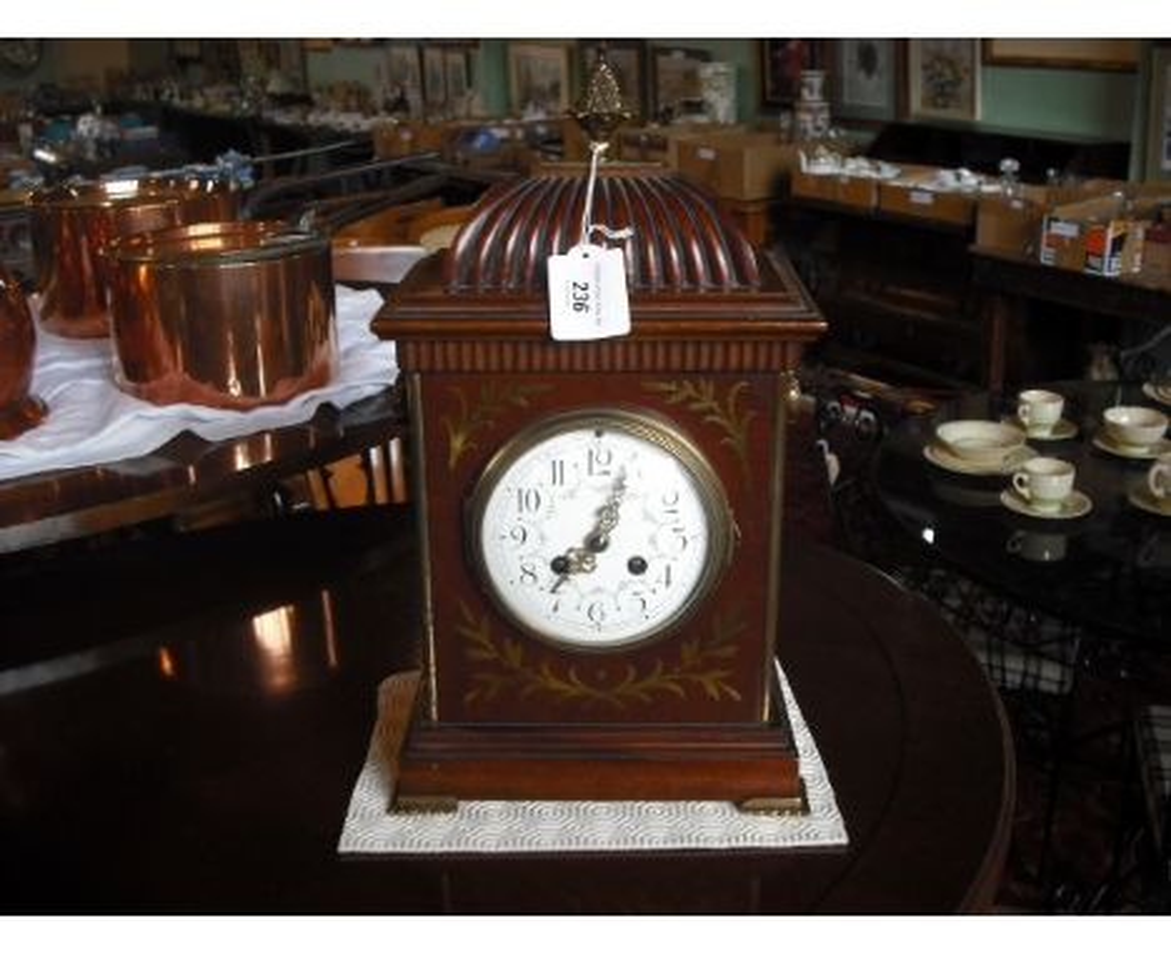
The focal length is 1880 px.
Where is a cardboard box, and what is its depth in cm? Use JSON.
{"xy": [741, 163], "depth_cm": 439.7}
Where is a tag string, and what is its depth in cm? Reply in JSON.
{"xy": [589, 203], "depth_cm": 111.1}
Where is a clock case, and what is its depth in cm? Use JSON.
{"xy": [524, 381], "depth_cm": 111.6}
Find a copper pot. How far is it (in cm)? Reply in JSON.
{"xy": [223, 314], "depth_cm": 141.5}
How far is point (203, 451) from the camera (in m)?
1.402
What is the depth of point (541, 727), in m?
1.174
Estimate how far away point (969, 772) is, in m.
1.190
